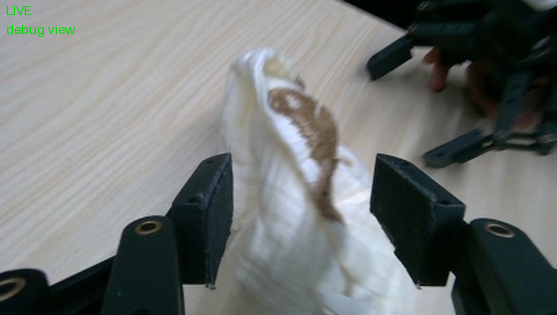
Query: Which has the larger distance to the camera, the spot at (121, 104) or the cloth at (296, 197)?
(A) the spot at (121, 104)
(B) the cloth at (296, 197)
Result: (A) the spot at (121, 104)
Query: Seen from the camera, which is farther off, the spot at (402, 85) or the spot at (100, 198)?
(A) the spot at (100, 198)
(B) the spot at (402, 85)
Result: (B) the spot at (402, 85)
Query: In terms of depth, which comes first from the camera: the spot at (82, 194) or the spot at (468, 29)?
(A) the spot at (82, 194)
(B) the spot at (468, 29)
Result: (A) the spot at (82, 194)
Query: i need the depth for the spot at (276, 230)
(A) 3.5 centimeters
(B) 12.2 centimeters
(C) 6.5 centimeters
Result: (B) 12.2 centimeters
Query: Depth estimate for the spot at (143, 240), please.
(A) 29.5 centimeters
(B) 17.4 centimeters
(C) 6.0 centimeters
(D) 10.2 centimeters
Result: (C) 6.0 centimeters
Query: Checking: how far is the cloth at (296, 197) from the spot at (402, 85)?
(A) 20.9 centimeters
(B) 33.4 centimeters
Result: (A) 20.9 centimeters
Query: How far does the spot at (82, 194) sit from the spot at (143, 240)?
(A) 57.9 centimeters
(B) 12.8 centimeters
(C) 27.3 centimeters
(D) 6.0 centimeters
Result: (B) 12.8 centimeters
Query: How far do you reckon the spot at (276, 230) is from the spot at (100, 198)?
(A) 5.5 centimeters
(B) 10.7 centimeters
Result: (B) 10.7 centimeters
